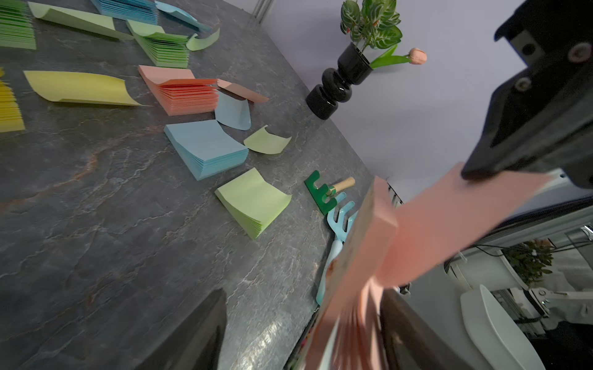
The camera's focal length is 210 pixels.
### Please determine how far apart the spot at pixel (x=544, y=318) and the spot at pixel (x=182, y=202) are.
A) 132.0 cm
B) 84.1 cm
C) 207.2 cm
A

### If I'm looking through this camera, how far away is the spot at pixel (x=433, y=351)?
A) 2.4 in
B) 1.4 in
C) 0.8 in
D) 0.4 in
A

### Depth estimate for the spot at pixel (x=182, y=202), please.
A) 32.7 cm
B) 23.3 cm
B

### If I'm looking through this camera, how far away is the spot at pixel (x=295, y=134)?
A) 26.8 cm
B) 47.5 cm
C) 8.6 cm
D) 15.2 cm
B

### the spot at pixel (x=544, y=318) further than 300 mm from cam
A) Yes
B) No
A

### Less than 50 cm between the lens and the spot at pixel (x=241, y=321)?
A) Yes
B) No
A

